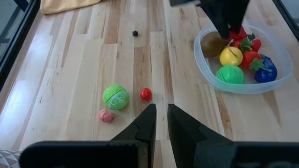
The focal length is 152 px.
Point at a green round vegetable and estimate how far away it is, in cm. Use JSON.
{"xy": [115, 97], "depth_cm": 27.9}
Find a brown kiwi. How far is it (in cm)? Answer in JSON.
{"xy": [214, 43], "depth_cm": 31.5}
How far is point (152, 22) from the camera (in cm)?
41.6
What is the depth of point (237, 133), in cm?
27.1
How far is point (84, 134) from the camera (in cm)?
28.9
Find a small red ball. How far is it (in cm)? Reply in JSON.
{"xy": [145, 93], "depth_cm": 30.1}
